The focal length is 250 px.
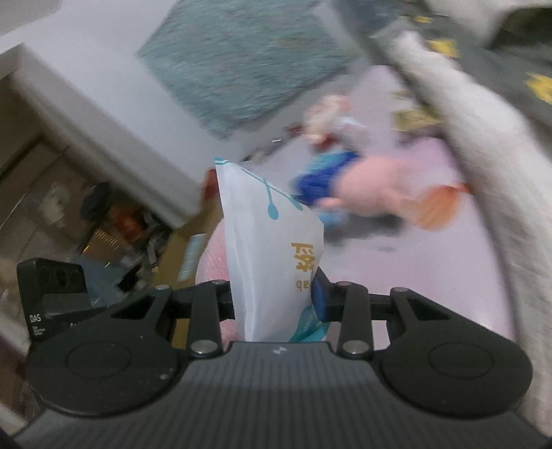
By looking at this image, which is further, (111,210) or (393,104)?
(111,210)

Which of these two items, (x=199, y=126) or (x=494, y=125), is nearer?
(x=494, y=125)

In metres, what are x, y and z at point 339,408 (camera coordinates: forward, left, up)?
(0.039, -0.011, -0.037)

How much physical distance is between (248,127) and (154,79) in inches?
37.31

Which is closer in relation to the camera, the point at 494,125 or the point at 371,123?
the point at 494,125

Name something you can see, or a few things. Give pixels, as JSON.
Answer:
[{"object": "white soft packet", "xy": [272, 241]}]

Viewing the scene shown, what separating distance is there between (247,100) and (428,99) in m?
1.686

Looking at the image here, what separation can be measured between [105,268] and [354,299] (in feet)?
9.291

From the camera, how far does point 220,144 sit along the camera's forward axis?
212.5cm

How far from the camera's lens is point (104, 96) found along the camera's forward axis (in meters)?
1.422

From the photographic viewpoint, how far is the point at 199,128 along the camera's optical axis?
2.016m

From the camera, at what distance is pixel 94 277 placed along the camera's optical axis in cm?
206.4

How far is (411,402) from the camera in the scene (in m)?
0.037

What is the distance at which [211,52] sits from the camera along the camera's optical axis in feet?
5.246

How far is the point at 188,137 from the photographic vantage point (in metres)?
1.871

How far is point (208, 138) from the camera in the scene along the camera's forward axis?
2.052 m

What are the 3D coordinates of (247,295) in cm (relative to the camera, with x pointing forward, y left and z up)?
(9.1, 1.1, -3.0)

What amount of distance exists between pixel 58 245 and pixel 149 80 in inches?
79.28
